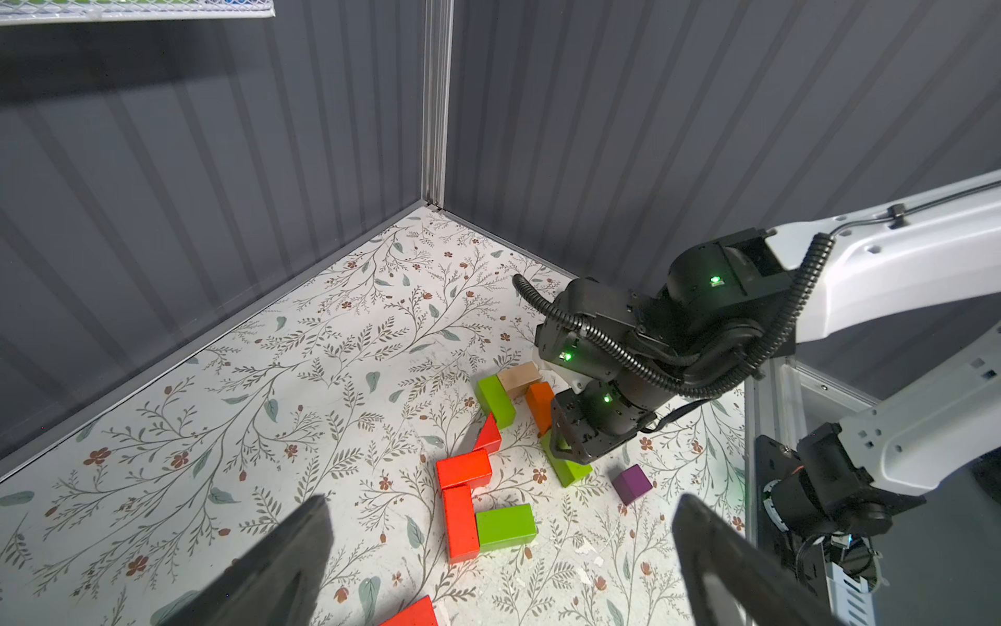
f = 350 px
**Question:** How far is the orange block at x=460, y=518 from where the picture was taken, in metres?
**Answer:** 0.359m.

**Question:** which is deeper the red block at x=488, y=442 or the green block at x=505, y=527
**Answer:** The red block.

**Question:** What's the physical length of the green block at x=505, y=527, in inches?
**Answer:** 2.4in.

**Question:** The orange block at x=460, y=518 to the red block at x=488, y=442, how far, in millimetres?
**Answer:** 84mm.

